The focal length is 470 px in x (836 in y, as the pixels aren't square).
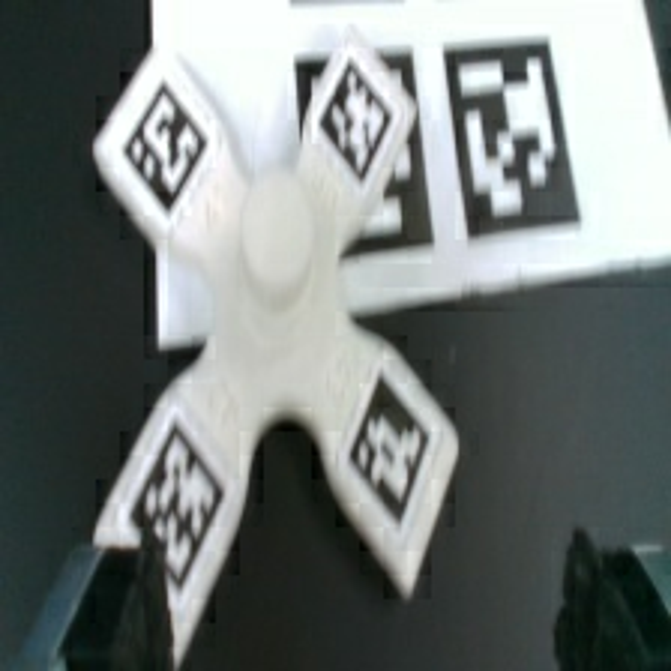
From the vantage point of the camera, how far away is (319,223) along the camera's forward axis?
0.526 ft

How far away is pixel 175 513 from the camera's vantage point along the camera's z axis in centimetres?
13.5

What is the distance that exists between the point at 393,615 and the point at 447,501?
28mm

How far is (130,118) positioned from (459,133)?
0.121 meters

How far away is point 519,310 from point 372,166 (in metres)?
0.064

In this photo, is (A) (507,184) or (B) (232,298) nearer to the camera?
(B) (232,298)

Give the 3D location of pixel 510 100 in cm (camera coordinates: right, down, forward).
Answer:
(7.0, -5.3, 19.4)

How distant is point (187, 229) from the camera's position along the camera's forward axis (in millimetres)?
154

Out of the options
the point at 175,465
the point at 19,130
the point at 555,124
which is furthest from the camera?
the point at 555,124

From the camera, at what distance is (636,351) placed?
18.1 centimetres

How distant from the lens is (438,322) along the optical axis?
0.172m

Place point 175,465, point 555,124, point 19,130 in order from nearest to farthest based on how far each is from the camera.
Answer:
point 175,465 < point 19,130 < point 555,124

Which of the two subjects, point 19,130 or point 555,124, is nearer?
point 19,130

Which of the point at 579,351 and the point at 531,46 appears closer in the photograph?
the point at 579,351

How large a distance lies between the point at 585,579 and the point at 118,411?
0.134 meters

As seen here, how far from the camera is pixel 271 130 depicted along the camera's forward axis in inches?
6.97

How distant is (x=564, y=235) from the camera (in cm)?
18.6

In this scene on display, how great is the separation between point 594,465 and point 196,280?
14.6 centimetres

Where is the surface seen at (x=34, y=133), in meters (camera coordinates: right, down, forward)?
(-0.106, -0.039, 0.165)

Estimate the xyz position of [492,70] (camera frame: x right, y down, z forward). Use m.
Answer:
(0.063, -0.060, 0.196)

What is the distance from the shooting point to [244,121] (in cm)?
17.6

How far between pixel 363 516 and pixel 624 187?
13.6cm

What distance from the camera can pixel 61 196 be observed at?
162 millimetres
